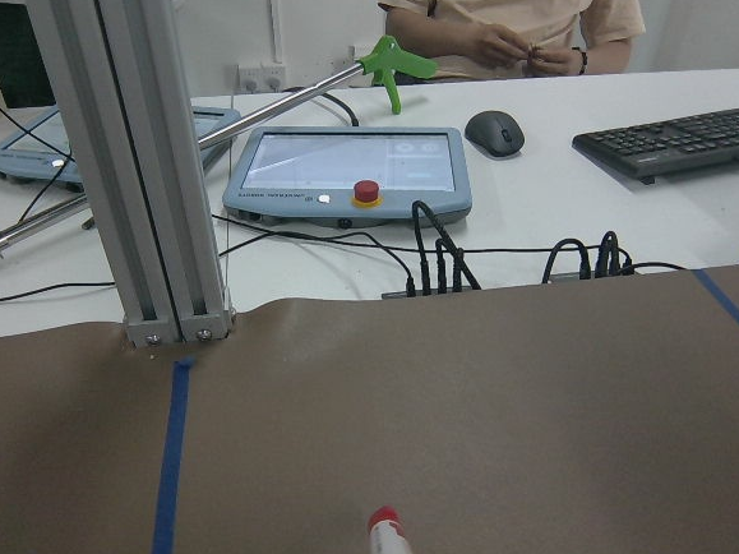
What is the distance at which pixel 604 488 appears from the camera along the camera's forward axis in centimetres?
31.3

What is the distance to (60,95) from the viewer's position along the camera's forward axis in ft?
0.959

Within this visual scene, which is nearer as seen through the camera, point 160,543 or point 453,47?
point 160,543

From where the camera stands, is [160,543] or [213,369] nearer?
[160,543]

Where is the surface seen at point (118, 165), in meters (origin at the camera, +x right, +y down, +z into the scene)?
(-0.136, -0.060, 0.319)

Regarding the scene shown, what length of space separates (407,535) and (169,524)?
0.390 feet

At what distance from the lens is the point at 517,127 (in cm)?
81.7

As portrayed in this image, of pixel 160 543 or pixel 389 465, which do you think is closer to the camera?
pixel 160 543

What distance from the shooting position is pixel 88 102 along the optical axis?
296 millimetres

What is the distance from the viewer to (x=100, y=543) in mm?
285

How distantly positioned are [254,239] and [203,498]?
381 millimetres

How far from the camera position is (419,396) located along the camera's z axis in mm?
357

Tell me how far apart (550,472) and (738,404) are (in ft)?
0.439

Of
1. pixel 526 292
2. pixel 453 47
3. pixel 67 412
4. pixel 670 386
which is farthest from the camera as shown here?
pixel 453 47

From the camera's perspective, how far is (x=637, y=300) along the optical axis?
428 millimetres

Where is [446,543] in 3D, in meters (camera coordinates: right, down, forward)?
(0.037, 0.130, 0.289)

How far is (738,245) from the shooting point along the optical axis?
654 millimetres

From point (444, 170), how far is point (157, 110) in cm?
44.7

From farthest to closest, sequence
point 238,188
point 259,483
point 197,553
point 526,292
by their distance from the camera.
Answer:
point 238,188
point 526,292
point 259,483
point 197,553

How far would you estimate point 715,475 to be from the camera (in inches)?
12.61

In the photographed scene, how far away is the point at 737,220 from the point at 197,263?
0.630 meters

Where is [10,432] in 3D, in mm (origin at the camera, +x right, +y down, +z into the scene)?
(-203, 88, 332)

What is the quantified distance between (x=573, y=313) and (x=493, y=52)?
982 millimetres
